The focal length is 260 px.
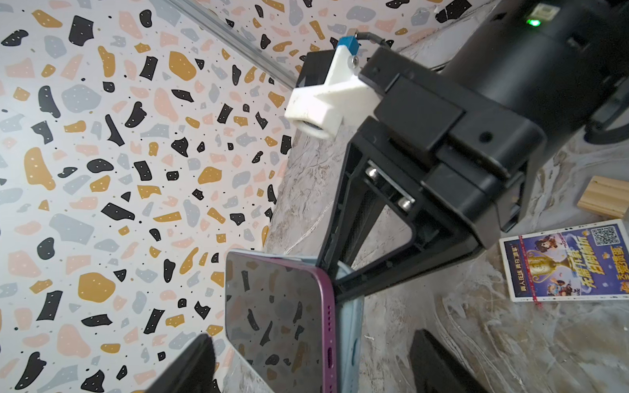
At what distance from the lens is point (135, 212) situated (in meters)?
0.59

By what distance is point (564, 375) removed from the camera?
229 millimetres

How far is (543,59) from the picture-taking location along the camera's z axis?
9.1 cm

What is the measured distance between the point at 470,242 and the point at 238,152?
0.69 m

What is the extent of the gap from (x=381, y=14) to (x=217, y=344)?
32.24 inches

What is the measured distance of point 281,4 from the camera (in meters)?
0.59

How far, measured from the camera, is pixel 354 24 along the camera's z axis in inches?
23.09

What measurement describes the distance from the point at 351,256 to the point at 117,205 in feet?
2.01

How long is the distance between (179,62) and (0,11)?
0.29 metres

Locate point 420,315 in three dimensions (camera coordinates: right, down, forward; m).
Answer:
(0.136, 0.143, 0.338)

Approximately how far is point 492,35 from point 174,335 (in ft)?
2.48

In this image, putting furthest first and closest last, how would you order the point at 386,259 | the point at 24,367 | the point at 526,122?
1. the point at 24,367
2. the point at 386,259
3. the point at 526,122

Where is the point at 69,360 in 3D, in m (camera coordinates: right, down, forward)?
(-0.488, 0.305, 0.516)

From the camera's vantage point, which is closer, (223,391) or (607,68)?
(607,68)

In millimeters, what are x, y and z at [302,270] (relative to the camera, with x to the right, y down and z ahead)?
(-6, 35, 134)

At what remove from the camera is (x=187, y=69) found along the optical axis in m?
0.65

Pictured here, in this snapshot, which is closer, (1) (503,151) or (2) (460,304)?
(1) (503,151)

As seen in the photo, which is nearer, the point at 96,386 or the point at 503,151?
the point at 503,151

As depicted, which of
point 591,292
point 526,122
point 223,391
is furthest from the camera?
point 223,391

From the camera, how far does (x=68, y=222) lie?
0.52 m

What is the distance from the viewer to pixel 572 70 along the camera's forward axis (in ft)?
0.29

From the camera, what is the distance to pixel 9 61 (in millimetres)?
479

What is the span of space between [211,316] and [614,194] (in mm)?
747
